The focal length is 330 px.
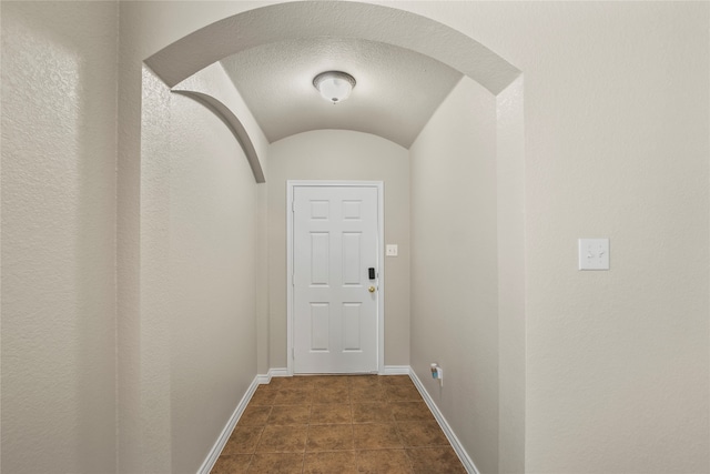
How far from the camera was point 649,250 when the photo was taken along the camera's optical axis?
4.03 ft

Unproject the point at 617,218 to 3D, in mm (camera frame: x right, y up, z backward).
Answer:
(967, 69, -1223)

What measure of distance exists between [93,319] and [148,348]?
8.4 inches

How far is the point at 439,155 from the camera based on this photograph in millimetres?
2377

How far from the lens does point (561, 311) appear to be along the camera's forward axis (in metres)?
1.21

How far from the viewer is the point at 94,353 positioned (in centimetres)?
110

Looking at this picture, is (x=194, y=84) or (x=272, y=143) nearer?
(x=194, y=84)

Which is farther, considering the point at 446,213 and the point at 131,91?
the point at 446,213

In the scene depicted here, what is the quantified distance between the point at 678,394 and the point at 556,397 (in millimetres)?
472

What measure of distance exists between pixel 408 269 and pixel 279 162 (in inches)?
64.5

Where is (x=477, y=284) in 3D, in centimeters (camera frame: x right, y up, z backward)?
(65, -25, -177)

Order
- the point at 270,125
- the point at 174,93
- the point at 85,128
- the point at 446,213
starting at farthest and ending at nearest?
1. the point at 270,125
2. the point at 446,213
3. the point at 174,93
4. the point at 85,128

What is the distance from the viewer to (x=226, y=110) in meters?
2.03

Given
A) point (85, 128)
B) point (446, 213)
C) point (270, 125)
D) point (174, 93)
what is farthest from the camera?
point (270, 125)

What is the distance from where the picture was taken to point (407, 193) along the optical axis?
330cm

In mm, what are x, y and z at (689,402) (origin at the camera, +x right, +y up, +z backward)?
(1249, -617, -1239)

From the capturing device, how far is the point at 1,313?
808mm

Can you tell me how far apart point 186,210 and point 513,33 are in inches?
61.9

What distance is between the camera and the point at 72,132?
1.02m

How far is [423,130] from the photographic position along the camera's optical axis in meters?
2.78

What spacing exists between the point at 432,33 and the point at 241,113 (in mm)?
1488

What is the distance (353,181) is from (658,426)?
2.62 meters
